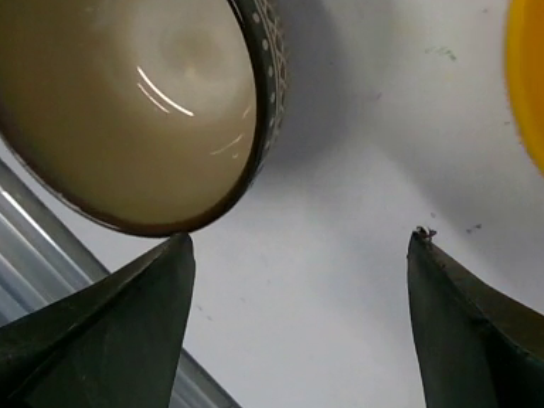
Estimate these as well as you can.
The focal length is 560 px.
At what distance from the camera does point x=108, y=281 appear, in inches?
4.4 inches

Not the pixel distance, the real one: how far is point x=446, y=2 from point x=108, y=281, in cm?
13.5 centimeters

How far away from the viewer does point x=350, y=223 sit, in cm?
23.1 centimeters

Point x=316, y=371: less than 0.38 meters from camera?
Yes

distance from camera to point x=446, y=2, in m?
0.174 meters

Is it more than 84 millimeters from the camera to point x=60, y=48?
Yes

